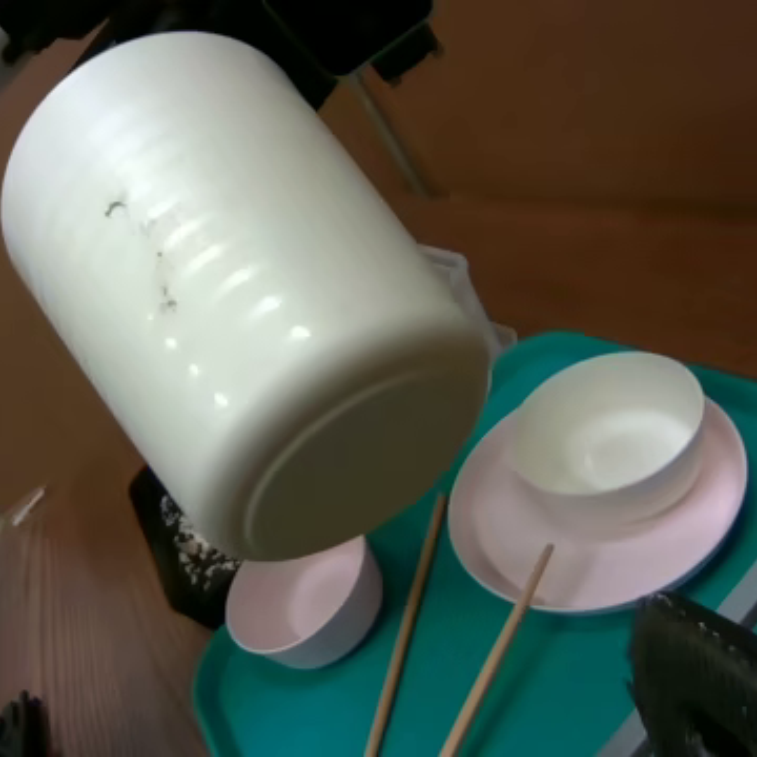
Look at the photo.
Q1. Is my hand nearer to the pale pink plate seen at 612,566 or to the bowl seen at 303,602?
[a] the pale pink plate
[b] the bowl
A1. a

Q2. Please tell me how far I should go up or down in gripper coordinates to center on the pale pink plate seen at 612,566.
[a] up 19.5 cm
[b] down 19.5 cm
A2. b

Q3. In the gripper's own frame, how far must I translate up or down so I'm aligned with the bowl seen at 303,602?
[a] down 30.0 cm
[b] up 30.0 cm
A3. a

